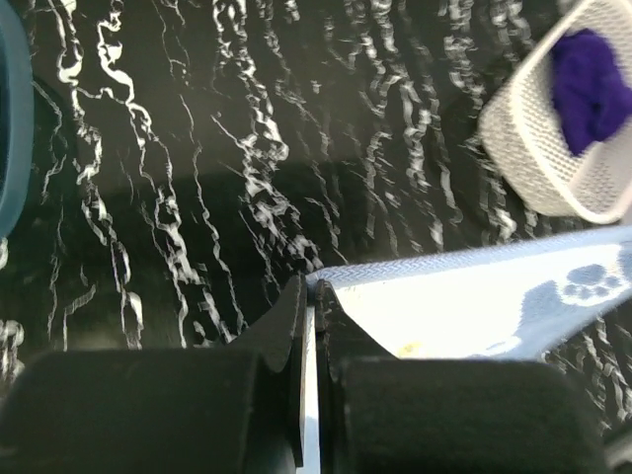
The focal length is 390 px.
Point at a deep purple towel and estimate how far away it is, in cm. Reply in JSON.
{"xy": [591, 93], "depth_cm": 57.3}
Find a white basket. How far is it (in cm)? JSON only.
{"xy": [558, 183], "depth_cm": 48.4}
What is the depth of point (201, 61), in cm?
42.3
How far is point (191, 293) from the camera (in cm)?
39.1
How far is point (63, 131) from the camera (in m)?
0.367
